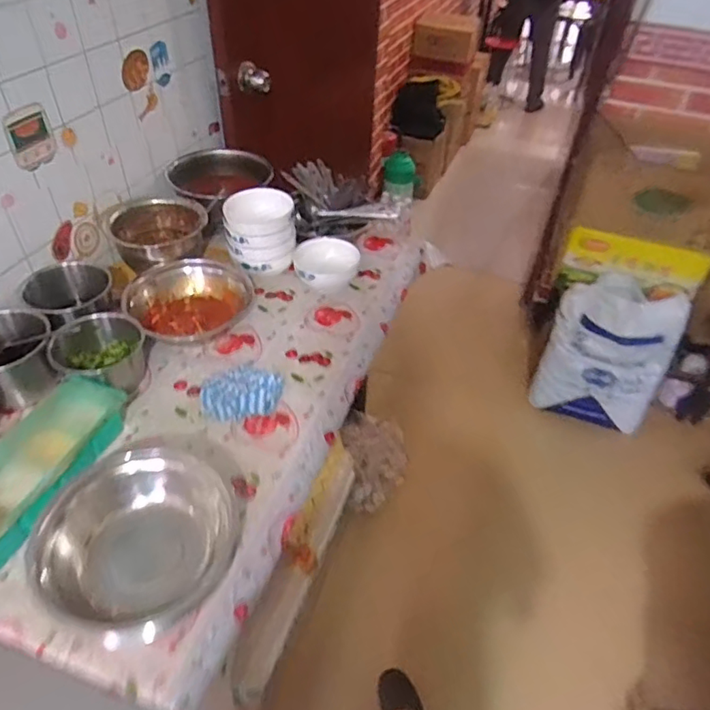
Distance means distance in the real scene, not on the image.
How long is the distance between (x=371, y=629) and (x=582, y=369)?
1.05 metres

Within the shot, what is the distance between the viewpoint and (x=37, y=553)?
646 mm

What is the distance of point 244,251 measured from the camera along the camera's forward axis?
3.791 feet

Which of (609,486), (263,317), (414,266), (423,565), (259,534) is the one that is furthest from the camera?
(609,486)

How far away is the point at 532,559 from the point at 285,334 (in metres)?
1.13

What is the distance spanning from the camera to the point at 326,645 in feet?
4.53

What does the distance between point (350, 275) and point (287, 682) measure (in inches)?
38.00

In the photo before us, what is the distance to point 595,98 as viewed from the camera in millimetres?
1755

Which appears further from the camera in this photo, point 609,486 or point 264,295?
point 609,486

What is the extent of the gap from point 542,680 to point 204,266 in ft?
4.65

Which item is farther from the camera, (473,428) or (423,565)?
(473,428)

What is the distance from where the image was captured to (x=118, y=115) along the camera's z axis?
1.12m

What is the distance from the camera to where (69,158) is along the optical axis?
3.327ft

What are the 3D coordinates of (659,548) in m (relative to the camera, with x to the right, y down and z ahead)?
(0.931, 0.591, 1.661)

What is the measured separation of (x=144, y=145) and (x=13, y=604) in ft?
3.09

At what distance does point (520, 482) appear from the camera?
5.995 ft

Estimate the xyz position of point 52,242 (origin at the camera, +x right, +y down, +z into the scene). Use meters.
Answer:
(-0.581, -0.215, 1.043)

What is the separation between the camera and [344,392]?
0.98 m

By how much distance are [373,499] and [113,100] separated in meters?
1.19

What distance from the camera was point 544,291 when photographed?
85.38 inches

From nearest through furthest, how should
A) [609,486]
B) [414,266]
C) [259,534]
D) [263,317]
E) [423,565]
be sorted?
[259,534], [263,317], [414,266], [423,565], [609,486]

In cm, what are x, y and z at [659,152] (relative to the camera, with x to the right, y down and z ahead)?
(91.4, -60.9, 163.1)

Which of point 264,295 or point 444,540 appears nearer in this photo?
point 264,295
